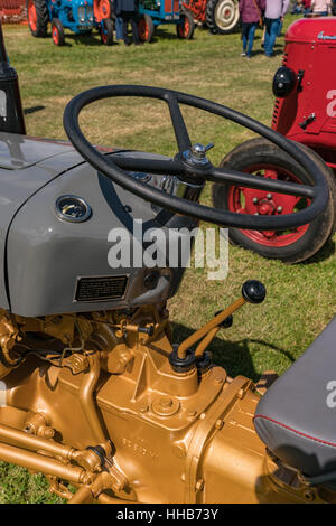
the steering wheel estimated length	16 in
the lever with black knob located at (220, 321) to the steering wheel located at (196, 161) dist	11 in
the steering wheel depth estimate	42 in
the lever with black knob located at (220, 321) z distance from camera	48 in
